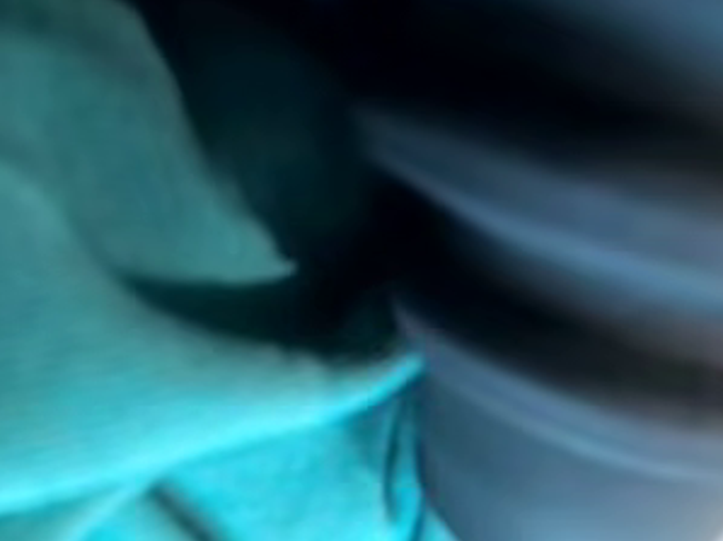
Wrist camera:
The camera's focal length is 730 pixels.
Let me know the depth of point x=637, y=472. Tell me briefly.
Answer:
Seen from the camera, point x=637, y=472 lies at a depth of 9.6 cm.
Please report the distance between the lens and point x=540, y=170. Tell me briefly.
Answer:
The camera is separated from point x=540, y=170 by 8.2 cm.
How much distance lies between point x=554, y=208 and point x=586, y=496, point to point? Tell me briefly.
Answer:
Straight-line distance, point x=554, y=208 to point x=586, y=496: 4.5 cm.
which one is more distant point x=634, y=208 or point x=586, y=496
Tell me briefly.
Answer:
Ranking point x=634, y=208 and point x=586, y=496 by depth, the farther comes out as point x=586, y=496.
